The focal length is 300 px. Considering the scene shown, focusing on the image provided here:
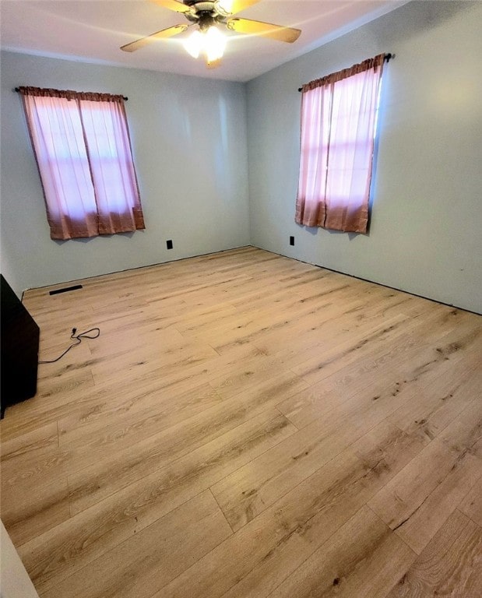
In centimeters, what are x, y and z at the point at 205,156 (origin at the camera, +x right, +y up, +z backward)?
(-52, 213, -441)

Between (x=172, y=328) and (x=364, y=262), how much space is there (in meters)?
2.30

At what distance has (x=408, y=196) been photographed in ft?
9.32

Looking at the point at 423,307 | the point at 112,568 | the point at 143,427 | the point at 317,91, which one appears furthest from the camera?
the point at 317,91

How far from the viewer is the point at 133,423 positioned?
1617 mm

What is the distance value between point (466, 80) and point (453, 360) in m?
2.16

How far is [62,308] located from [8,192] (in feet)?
4.81

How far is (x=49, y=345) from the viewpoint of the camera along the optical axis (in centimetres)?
243

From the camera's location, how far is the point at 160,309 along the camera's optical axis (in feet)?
9.86

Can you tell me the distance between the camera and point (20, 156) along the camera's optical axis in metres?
3.25

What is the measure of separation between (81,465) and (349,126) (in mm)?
3633

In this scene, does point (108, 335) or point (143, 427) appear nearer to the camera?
point (143, 427)

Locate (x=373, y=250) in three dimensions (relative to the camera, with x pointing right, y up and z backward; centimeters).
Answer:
(148, 54, -329)

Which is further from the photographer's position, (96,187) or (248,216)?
(248,216)

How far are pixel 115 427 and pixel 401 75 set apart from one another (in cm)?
358

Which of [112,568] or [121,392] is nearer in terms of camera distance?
[112,568]

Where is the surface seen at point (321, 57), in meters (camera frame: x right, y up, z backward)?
(0.89, 2.66, -3.25)

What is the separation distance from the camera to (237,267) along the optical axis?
417 centimetres

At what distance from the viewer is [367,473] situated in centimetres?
130

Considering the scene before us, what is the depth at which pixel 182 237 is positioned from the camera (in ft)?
15.0

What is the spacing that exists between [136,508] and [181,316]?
5.85 feet

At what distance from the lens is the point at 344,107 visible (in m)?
3.09

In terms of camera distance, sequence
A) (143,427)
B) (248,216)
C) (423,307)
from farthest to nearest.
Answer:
1. (248,216)
2. (423,307)
3. (143,427)
